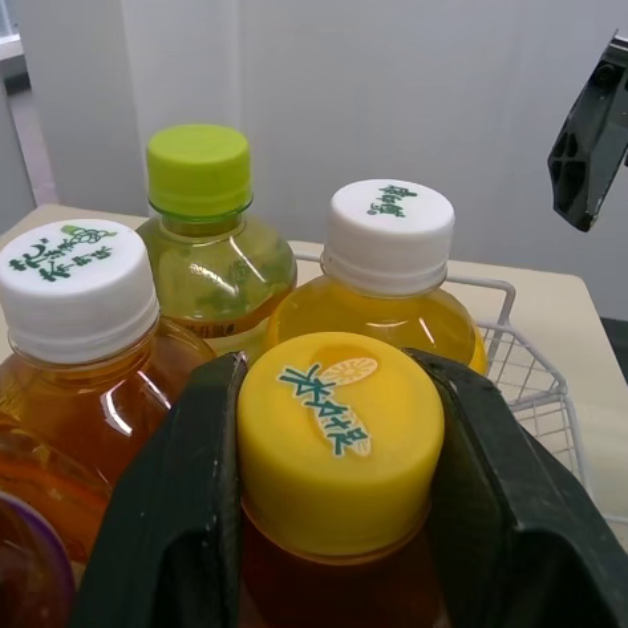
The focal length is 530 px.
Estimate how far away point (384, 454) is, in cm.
7.1
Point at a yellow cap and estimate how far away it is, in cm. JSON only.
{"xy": [343, 416], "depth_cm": 7.6}
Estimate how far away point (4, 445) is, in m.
0.11
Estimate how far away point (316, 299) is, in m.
0.14
